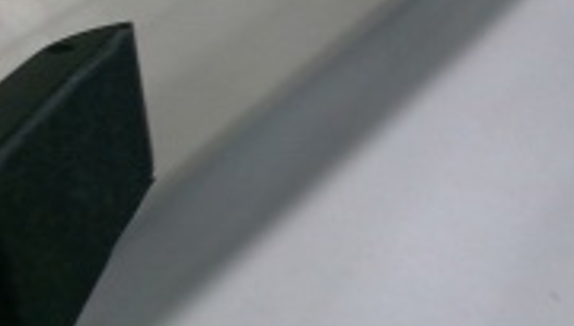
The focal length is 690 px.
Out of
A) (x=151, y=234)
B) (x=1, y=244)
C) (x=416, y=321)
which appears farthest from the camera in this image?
(x=151, y=234)

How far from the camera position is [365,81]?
0.315 metres

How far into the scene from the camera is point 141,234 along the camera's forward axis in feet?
0.919

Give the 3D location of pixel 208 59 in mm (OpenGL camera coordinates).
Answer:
(-34, 46, -308)

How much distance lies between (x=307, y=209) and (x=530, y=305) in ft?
0.305

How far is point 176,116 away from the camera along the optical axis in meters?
0.292

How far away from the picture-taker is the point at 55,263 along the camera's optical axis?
88mm

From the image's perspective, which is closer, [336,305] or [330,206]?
[336,305]

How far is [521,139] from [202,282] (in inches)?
5.75

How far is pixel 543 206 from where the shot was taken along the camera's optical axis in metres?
0.278

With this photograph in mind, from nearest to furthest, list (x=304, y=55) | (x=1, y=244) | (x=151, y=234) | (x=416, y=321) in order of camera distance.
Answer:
(x=1, y=244), (x=416, y=321), (x=151, y=234), (x=304, y=55)

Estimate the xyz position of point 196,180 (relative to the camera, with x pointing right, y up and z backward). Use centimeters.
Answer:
(-3.6, -0.6, -29.2)

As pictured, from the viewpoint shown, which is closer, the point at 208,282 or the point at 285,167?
the point at 208,282

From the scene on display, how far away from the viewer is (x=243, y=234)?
0.912ft

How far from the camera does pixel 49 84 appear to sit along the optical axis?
0.295ft

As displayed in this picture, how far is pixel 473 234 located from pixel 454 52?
0.095m

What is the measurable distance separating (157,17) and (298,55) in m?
0.069

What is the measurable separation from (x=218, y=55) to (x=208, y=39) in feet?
0.034

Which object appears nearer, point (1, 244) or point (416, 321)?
point (1, 244)

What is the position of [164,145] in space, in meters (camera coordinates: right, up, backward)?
(-0.048, 0.008, -0.284)

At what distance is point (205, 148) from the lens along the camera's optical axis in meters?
0.284

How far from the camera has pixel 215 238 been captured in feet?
0.912

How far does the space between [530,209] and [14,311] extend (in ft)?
0.769
